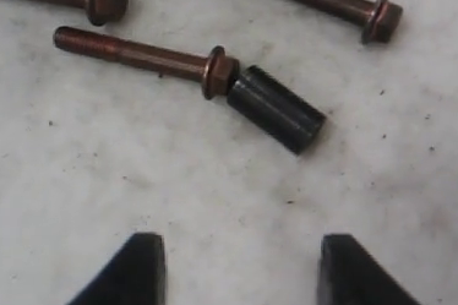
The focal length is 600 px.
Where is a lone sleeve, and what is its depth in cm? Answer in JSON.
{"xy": [276, 108], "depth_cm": 21.6}
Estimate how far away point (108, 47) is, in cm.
23.3
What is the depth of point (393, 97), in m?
0.23
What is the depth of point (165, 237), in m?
0.23
